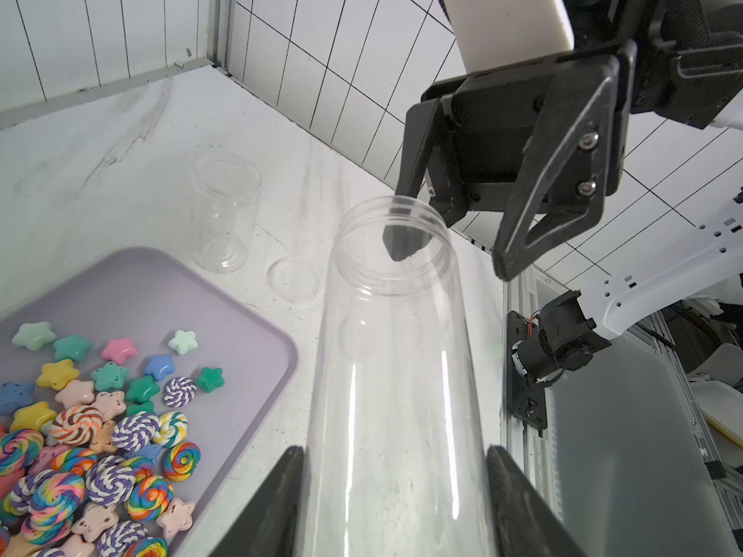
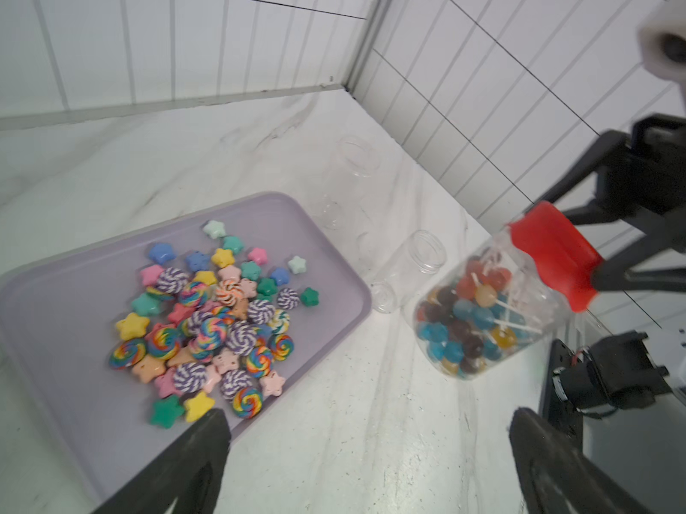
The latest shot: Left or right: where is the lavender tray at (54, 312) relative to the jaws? Left.
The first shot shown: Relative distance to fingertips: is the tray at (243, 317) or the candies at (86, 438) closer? The candies.
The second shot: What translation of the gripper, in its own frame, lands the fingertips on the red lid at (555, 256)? Right by 4.5 inches, up by 0.4 inches, forward by 3.7 inches.
